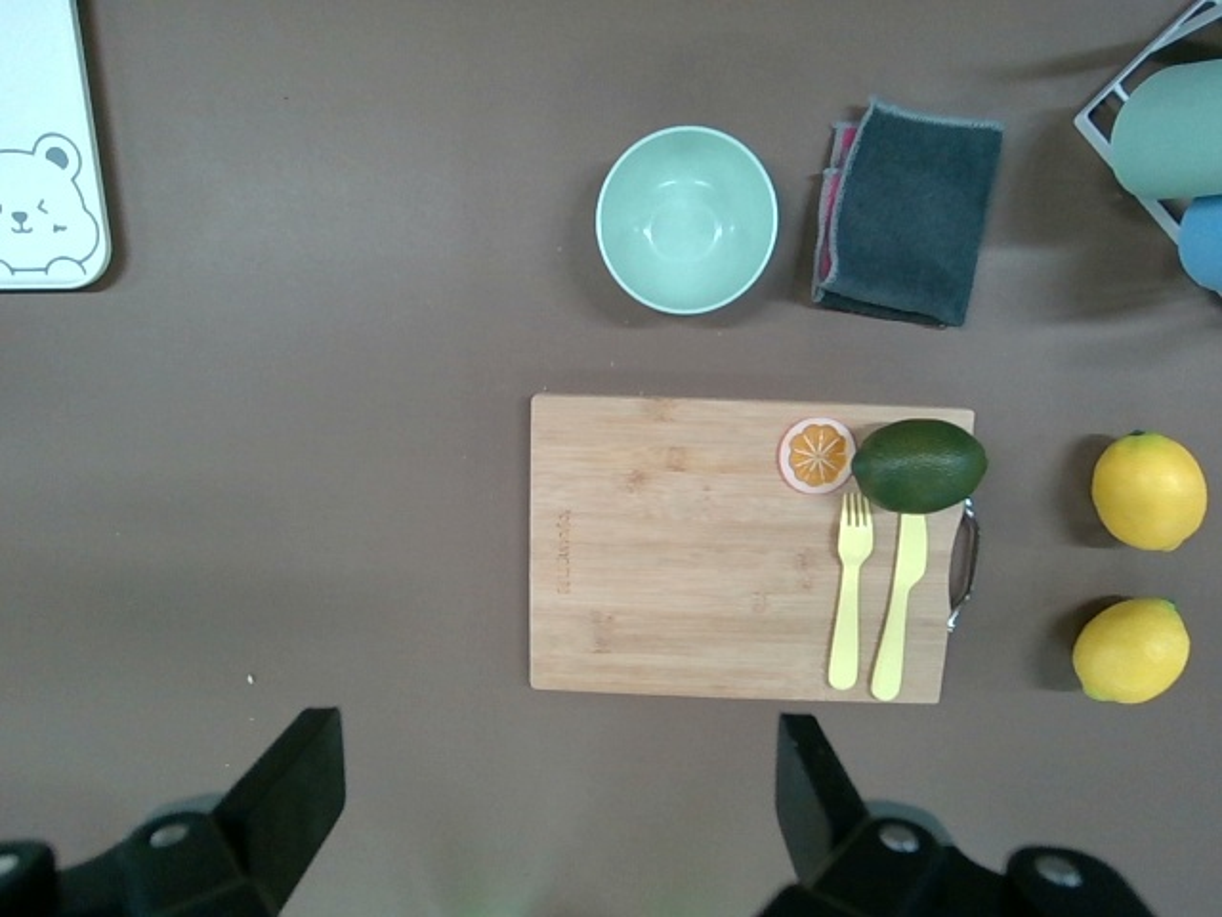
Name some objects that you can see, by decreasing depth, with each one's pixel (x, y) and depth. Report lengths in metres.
1. wooden cutting board: [673, 554]; 0.568 m
2. yellow knife: [911, 558]; 0.558 m
3. yellow fork: [856, 539]; 0.551 m
4. white bear tray: [54, 234]; 0.550 m
5. orange slice: [816, 455]; 0.546 m
6. yellow lemon: [1133, 650]; 0.530 m
7. mint green bowl: [686, 220]; 0.524 m
8. dark green cloth: [907, 224]; 0.513 m
9. white rack: [1093, 121]; 0.511 m
10. yellow lemon: [1148, 488]; 0.509 m
11. green avocado: [909, 465]; 0.493 m
12. light green cup: [1167, 136]; 0.433 m

